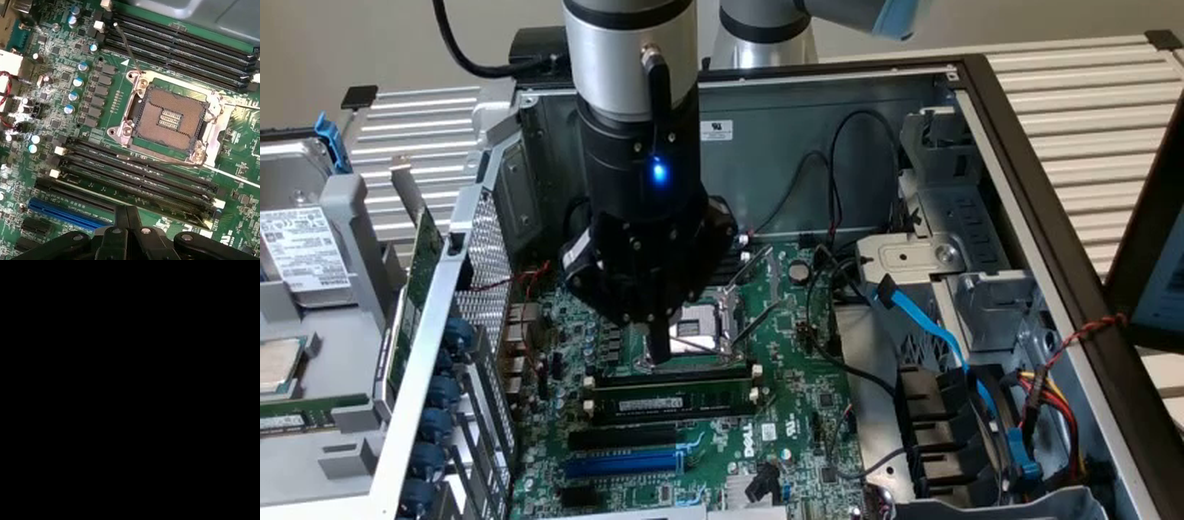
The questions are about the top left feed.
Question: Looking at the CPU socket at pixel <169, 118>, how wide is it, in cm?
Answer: Probably around 8.6 cm.

